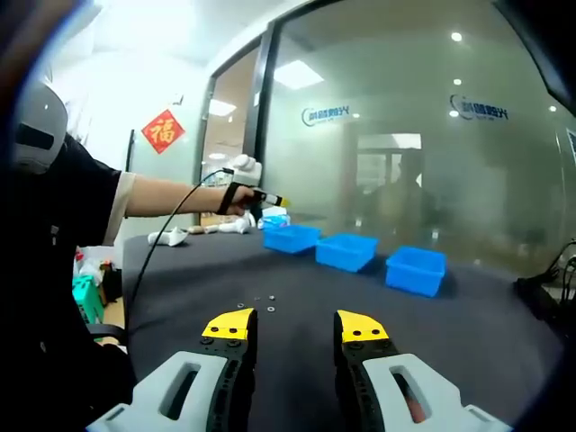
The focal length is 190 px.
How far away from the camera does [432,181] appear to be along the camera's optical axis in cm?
49.1

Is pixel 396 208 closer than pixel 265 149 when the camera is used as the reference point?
Yes

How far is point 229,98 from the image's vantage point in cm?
139.9

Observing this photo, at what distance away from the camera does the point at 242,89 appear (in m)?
1.273

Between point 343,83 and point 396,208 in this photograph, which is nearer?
point 396,208

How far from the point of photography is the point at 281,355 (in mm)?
165

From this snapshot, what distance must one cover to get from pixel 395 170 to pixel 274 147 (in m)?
0.629

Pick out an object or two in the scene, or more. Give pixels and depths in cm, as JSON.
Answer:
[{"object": "dark grey bench", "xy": [298, 292], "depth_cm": 31.0}]

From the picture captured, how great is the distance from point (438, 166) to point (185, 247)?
2.720 ft

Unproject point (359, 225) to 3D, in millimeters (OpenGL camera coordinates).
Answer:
(232, -10, -681)

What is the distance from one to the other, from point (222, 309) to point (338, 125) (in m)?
0.742

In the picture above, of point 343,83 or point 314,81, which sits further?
point 314,81

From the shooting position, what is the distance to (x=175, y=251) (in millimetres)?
449

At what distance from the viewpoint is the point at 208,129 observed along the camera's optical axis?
5.309 feet

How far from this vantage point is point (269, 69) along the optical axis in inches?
36.02

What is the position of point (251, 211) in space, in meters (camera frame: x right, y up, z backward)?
(-0.251, 0.059, -1.041)

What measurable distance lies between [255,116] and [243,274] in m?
0.930

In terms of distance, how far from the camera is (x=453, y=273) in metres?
0.365
